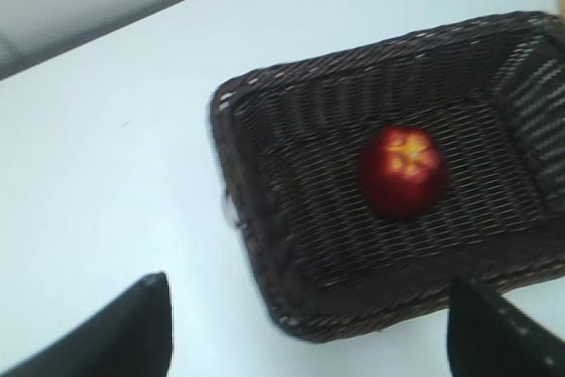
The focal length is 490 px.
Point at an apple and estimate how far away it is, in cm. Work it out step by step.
Position in the image: (402, 170)
Edge pixels: (403, 128), (403, 216)
Apparent span = 216 - 128 = 88 px
Real span ≈ 7.4 cm
Depth = focal length × real span / apparent span = 490 × 7.4 / 88 = 41.2 cm
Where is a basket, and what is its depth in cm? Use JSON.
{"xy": [277, 285], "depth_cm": 32.3}
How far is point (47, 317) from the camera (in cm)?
41.3
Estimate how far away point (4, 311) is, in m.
0.411
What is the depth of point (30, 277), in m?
0.419
